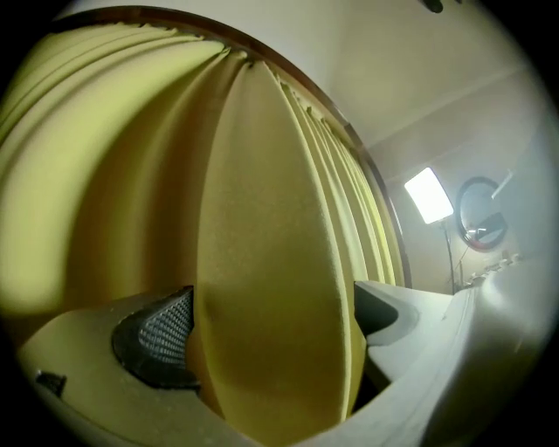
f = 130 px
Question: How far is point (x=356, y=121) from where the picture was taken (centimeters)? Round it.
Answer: Roughly 128 centimeters

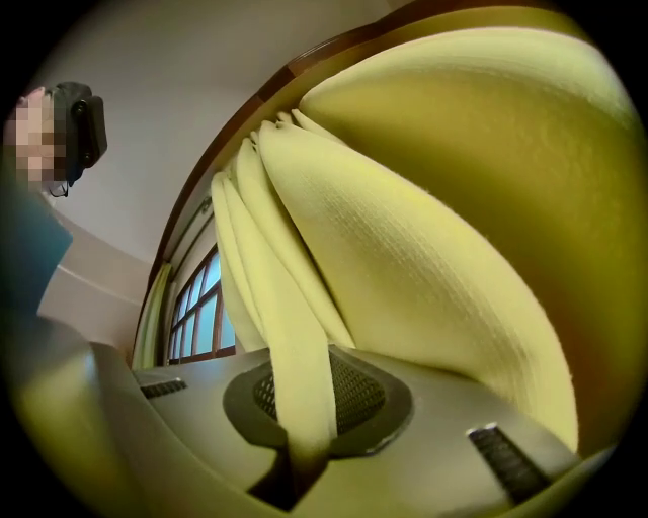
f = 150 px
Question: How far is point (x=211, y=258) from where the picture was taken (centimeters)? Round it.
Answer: Roughly 68 centimeters

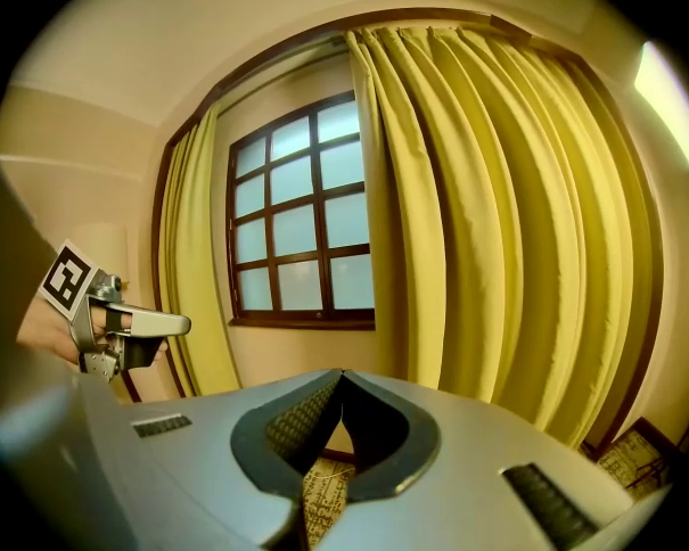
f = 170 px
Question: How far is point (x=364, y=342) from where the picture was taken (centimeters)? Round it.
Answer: Roughly 67 centimeters

